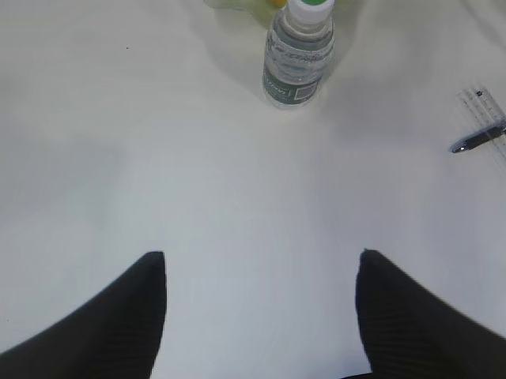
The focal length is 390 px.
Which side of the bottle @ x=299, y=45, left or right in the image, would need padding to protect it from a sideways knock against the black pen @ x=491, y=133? right
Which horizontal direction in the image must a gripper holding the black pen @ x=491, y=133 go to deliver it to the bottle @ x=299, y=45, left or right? left
